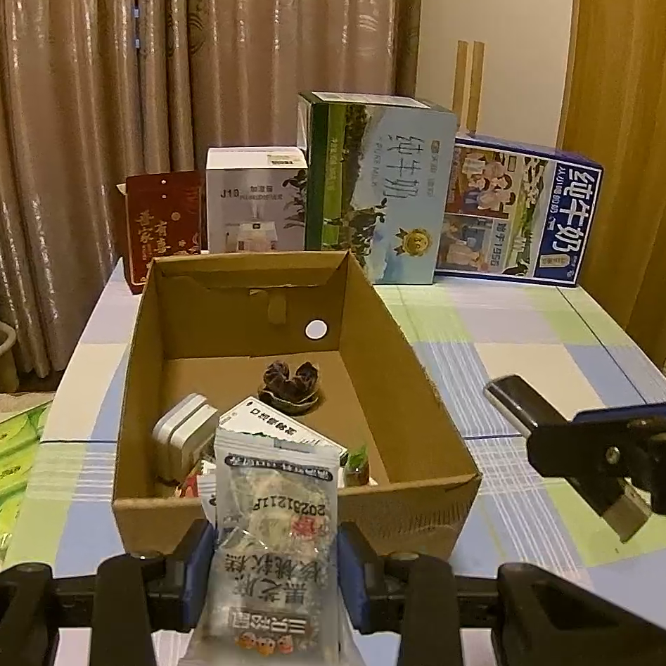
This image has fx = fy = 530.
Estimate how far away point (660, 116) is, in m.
0.696
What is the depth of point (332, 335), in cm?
61.0
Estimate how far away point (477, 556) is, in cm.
40.2
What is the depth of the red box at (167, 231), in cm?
73.1
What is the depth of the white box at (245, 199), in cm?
71.0
